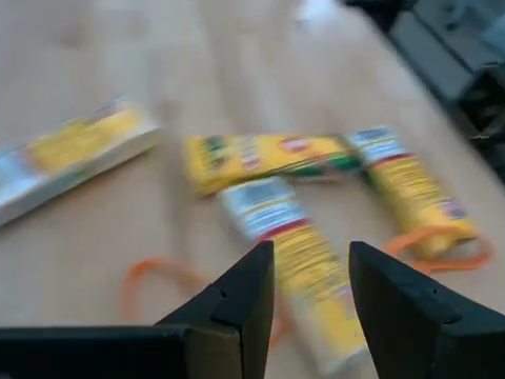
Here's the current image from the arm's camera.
Question: Left/right offset of the yellow packet at column 424, row 206 with respect to the end effector? Give it in cm.
Answer: right 7.0 centimeters

Question: How far forward until the jaws are level with the yellow packet at column 424, row 206? Give it in cm.
Answer: 8.0 centimeters

Question: If the gripper moves 10 centimeters in the direction it points, is it still short of the labelled packet at column 263, row 208, or not? Write 1 for yes and 0 for no.
Answer: 0

Question: Which way is the labelled packet at column 263, row 208, left or right of the gripper jaws?
Answer: left

